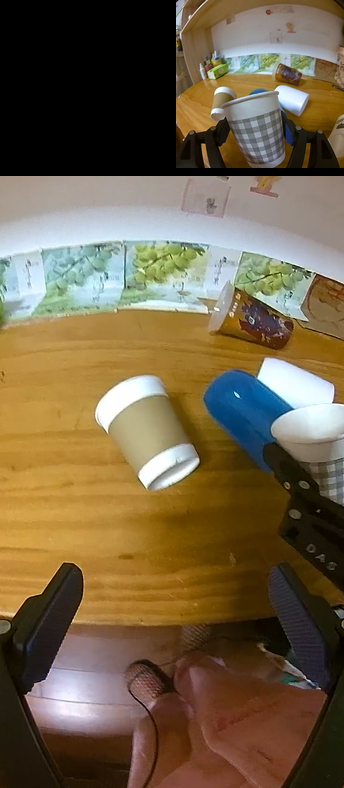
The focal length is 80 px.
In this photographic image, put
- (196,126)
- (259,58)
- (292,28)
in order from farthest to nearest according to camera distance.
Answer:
(259,58) > (292,28) > (196,126)

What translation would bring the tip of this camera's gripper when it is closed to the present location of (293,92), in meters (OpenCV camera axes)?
(0.087, -0.029, 0.059)

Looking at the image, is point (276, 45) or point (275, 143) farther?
point (276, 45)

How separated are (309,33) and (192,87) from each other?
81.6 centimetres

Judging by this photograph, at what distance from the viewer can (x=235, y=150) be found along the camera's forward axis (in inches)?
4.51

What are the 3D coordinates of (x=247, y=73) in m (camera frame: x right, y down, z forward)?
(-0.077, -0.063, 0.477)

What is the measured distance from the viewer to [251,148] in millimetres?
56

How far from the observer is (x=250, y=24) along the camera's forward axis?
0.41 metres

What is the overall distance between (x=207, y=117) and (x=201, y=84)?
35.9 centimetres

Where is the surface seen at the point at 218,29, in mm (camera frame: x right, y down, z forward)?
(-335, -467, 484)

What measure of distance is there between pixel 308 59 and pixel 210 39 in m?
0.78

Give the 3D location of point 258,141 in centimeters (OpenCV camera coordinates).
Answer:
(-0.1, 5.0, 5.7)

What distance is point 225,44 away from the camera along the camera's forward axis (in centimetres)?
53.8

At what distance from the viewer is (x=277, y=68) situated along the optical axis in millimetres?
308

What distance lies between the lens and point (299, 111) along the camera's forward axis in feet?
0.51

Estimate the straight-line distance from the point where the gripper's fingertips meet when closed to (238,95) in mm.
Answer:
177

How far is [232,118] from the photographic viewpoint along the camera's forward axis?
0.07 metres

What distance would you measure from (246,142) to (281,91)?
16.2 cm

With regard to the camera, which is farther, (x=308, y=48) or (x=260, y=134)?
(x=308, y=48)

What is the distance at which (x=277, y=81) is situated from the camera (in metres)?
0.36

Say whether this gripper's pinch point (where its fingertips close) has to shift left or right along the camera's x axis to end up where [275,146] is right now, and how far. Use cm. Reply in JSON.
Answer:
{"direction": "right", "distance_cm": 2.2}

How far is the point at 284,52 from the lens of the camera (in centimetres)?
42.8

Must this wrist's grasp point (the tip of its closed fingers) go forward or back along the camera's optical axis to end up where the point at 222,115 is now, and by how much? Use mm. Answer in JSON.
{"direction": "forward", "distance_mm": 33}

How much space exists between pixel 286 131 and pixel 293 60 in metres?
0.44

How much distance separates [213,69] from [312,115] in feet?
1.83

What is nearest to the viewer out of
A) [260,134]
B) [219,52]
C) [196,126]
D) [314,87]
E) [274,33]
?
[260,134]

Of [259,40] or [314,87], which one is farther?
[259,40]
